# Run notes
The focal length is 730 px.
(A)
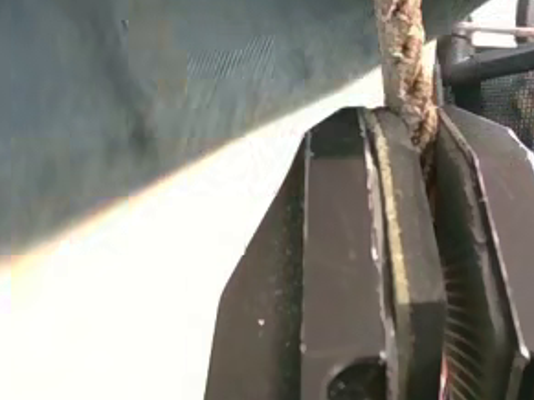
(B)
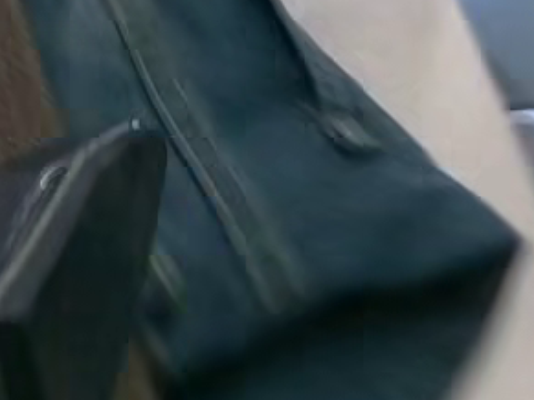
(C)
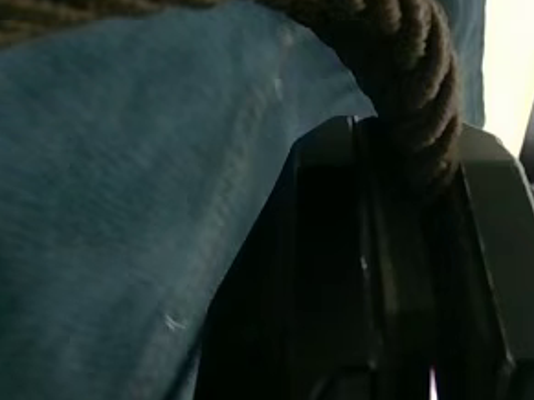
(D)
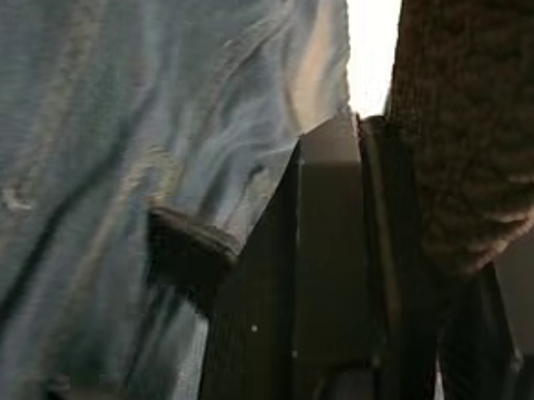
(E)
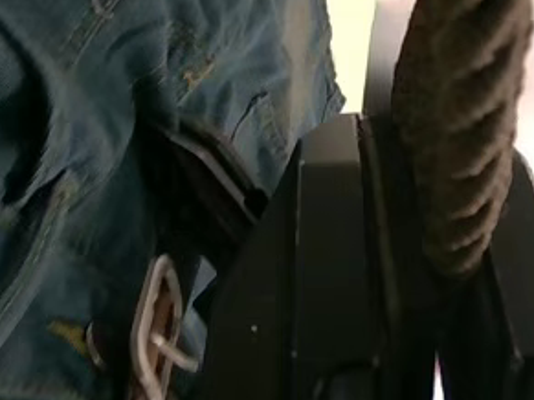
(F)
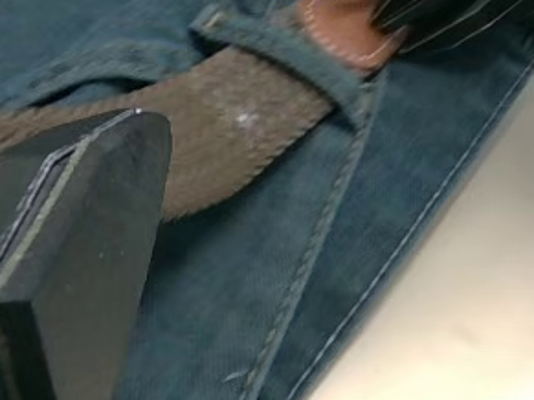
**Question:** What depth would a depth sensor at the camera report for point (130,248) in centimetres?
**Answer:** 8.9 cm

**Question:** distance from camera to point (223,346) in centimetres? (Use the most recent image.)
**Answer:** 17.0 cm

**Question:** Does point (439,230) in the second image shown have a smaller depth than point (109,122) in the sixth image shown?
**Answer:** No

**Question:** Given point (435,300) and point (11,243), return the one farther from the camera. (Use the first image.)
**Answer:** Point (11,243)

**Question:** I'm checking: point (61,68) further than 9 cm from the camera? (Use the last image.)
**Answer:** Yes

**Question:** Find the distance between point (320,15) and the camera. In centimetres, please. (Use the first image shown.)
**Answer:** 17.2 cm

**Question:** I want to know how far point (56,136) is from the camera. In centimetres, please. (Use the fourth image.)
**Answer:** 18.6 cm

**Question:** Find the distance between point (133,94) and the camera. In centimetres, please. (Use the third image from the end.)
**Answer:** 22.2 cm

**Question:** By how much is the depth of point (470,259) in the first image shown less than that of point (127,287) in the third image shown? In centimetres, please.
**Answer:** 11.2 cm

